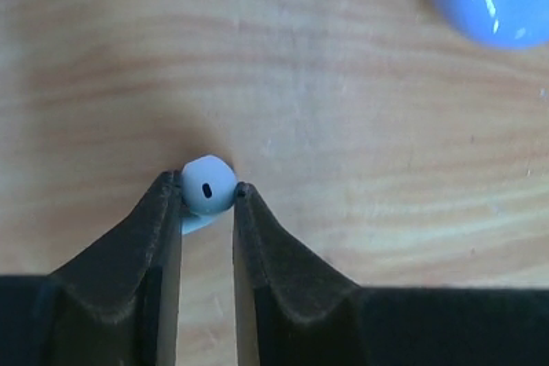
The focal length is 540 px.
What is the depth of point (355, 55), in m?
0.147
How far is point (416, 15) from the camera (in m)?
0.146
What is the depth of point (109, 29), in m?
0.131
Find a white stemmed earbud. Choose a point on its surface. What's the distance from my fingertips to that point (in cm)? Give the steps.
Where the fingertips would meet: pixel (206, 190), depth ≈ 14.9 cm
White stemmed earbud: pixel (208, 179), depth ≈ 14.6 cm
Forward = object depth - fingertip depth = 14.6 - 14.9 = -0.3 cm
Right of the fingertips ≈ 0.0 cm
Down from the fingertips ≈ -0.3 cm
Total distance = √(forward² + right² + down²) = √((-0.3)² + 0.0² + (-0.3)²) = 0.4 cm
